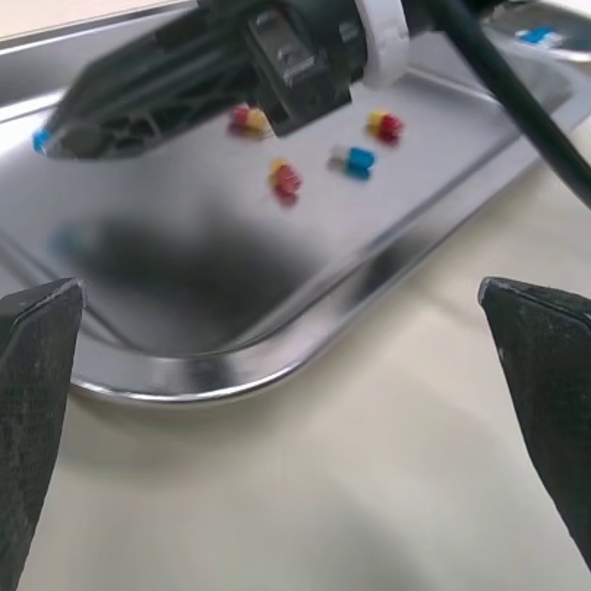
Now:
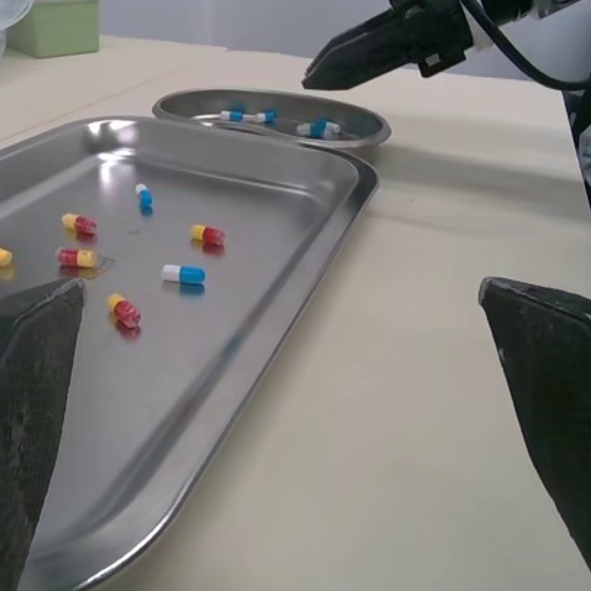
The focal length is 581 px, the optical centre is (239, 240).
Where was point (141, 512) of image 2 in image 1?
[271, 358]
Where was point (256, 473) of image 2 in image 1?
[390, 362]
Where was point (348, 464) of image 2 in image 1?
[493, 382]
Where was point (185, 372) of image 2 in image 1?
[335, 248]
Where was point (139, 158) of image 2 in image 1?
hidden
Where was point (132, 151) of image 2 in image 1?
hidden
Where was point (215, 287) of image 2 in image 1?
[383, 176]
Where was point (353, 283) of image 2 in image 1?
[539, 205]
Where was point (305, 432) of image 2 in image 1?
[451, 338]
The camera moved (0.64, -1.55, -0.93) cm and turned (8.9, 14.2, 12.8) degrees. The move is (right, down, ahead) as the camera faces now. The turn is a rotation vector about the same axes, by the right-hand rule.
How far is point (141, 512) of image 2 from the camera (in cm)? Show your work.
Match in image 1: (271, 358)
Lens distortion: small
Corrected for the turn = (271, 358) rotated by (-8.9, -14.2, -12.8) degrees = (162, 463)
Disparity in y = 463 - 512 = -49 px
Pixels from centre = 463 - 240 = 223 px
Depth = (focal length * move down - pixels from centre * move ahead) / disparity = (581 * (-1.55) - 223 * (-0.93)) / (-49) = (-900.55 - (-207.39)) / (-49) = -693.16 / (-49) = 14.1 cm
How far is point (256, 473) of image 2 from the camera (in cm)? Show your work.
Match in image 1: (390, 362)
Lens distortion: small
Corrected for the turn = (390, 362) rotated by (-8.9, -14.2, -12.8) degrees = (280, 432)
Disparity in y = 432 - 473 = -41 px
Pixels from centre = 432 - 240 = 192 px
Depth = (focal length * move down - pixels from centre * move ahead) / disparity = (581 * (-1.55) - 192 * (-0.93)) / (-41) = (-900.55 - (-178.56)) / (-41) = -721.99 / (-41) = 17.6 cm
